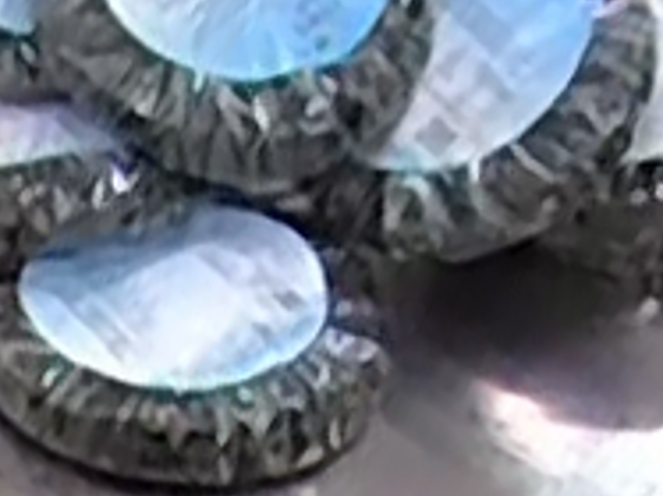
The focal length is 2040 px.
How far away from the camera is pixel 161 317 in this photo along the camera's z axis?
94.4cm

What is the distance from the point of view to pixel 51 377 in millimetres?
932

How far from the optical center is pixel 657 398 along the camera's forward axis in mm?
1112

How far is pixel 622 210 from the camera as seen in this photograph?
3.385ft

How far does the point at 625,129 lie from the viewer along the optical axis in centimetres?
97.1

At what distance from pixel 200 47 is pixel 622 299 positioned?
26.7 cm

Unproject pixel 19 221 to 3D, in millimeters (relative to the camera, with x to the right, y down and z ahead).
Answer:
(-147, -13, 954)

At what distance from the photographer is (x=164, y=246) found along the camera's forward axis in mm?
994

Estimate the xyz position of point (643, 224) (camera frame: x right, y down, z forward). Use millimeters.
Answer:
(156, -11, 1042)

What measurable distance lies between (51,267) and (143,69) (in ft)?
0.35

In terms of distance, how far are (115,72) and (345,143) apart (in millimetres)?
116

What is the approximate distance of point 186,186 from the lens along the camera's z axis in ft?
3.17

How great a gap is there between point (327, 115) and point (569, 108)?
11.1 centimetres

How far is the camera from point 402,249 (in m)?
1.00

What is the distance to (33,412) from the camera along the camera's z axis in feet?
3.07

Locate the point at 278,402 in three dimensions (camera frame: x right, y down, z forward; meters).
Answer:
(-0.024, 0.070, 0.927)
